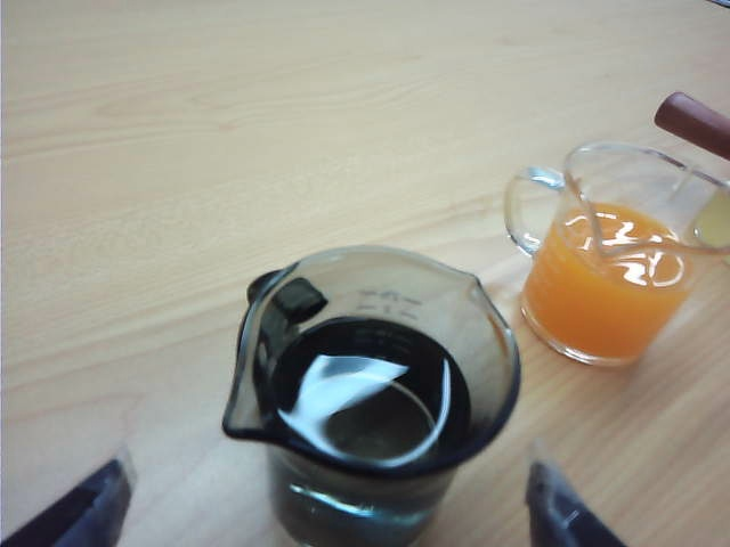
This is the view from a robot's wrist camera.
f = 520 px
Question: Depth comparison between the surface at 655,46 and the surface at 593,243: which is farther? Format: JSON
Answer: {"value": "surface at 655,46"}

Question: How far does the surface at 273,154 lie from the point of view of this shot, in centimeters? Format: JSON
Answer: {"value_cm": 27}

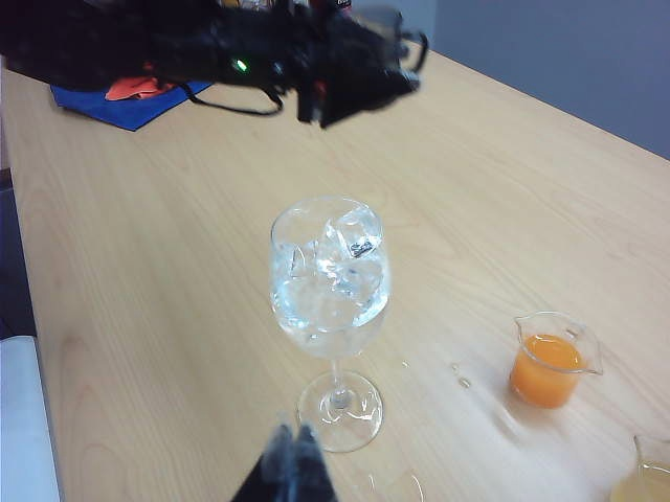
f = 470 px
Question: Depth comparison between the blue cloth at 127,103 and the surface at 352,184: which is farther? Format: JSON
Answer: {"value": "blue cloth at 127,103"}

Question: How far does the surface at 160,419 lie from the point of view of this shot, in centimeters? Format: JSON
Answer: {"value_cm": 41}

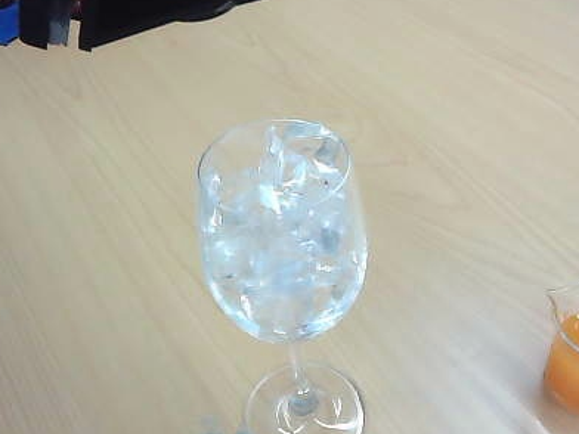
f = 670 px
Question: Depth comparison between the surface at 392,232 and the surface at 567,101: which is farther? Format: JSON
Answer: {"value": "surface at 567,101"}

Question: How far does the surface at 316,16 lie from the point of view of this shot, in centimeters? Format: JSON
Answer: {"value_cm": 79}

